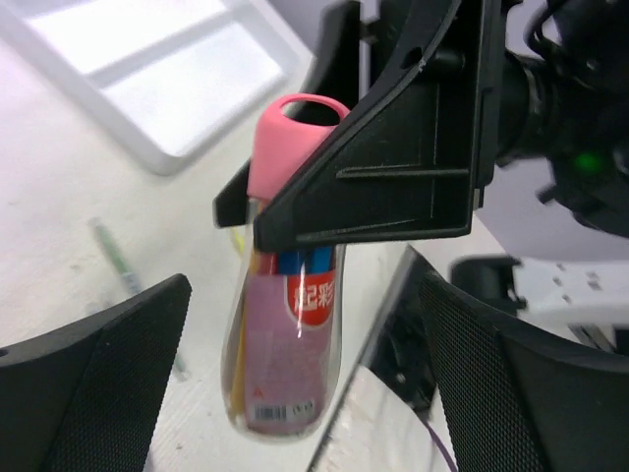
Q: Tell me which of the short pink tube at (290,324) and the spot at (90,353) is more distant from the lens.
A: the short pink tube at (290,324)
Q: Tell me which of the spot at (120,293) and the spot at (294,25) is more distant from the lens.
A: the spot at (294,25)
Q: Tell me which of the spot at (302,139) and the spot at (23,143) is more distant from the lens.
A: the spot at (23,143)
